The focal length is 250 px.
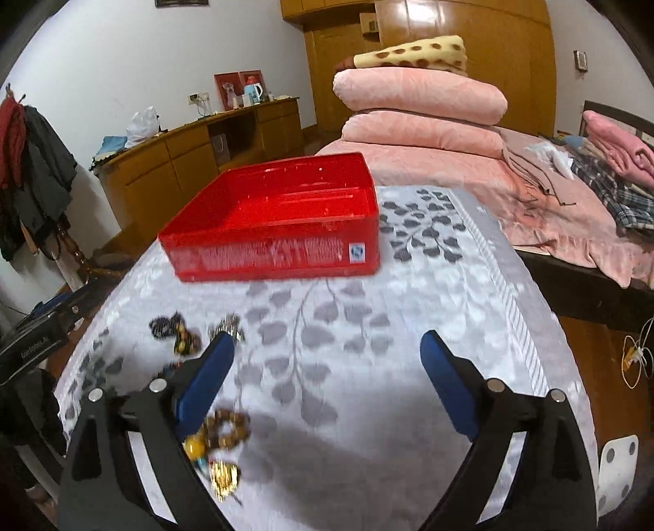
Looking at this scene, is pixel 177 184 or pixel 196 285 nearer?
pixel 196 285

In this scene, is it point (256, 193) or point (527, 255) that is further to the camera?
point (527, 255)

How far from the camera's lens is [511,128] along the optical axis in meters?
2.104

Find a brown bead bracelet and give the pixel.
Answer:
(227, 427)

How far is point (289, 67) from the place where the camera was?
2642mm

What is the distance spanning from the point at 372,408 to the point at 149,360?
0.209 meters

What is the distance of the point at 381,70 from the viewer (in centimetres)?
67.9

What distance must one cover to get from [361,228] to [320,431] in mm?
165

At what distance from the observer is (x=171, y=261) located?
0.834 feet

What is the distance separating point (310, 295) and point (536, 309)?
0.231 m

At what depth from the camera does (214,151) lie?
5.421ft

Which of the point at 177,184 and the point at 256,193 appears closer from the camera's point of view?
the point at 256,193

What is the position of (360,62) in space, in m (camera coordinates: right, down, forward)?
(0.124, -0.781, 0.711)

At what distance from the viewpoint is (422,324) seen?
19.6 centimetres

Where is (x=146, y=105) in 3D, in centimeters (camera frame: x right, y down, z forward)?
(-142.8, -127.5, 125.9)

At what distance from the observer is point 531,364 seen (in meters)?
0.143

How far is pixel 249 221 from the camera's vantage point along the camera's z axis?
38.0 cm

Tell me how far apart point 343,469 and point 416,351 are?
0.341ft
